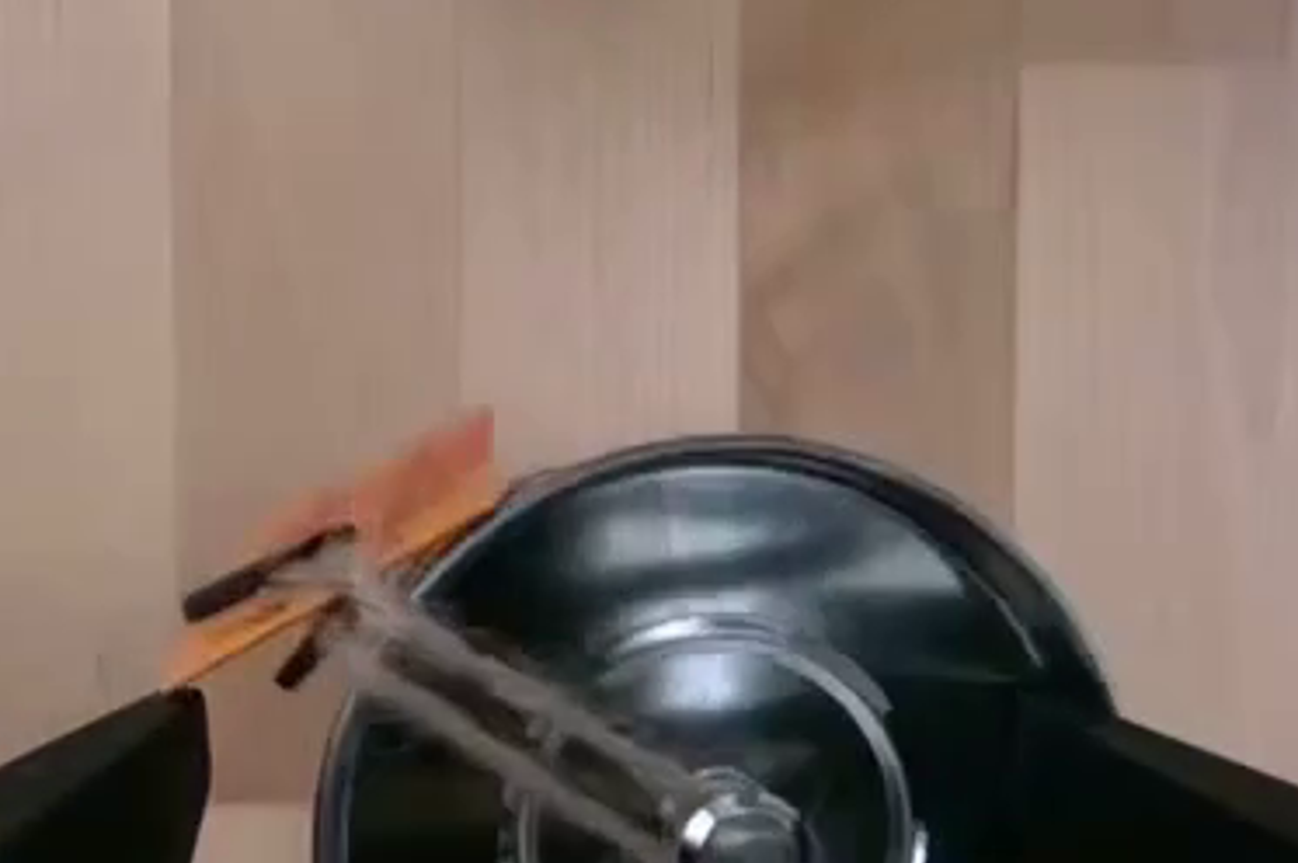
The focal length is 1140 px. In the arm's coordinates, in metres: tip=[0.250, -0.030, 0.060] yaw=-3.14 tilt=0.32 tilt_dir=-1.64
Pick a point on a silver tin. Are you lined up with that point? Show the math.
Silver tin: at (704, 802)
Where the gripper would land: (627, 744)
Gap right in the image: about 0.006 m
Gap up in the image: about -0.003 m
Image right, in the arm's axes = (cos(yaw), sin(yaw)) = (cos(-3.14), sin(-3.14)) = (-1.000, -0.002)
Image up, in the arm's axes = (-sin(yaw), cos(yaw)) = (0.002, -1.000)
Move = gap right * image right + gap up * image up = 0.006 * (-1.000, -0.002) + (-0.003) * (0.002, -1.000) = (-0.006, 0.003) m
Goal = tip + move = (0.250, -0.030) + (-0.006, 0.003) = (0.244, -0.027) m
Distance to move = sqrt((-0.006)^2 + 0.003^2) = 0.007 m
Lined up (within 0.02 m)? 0.007 < 0.02, so yes
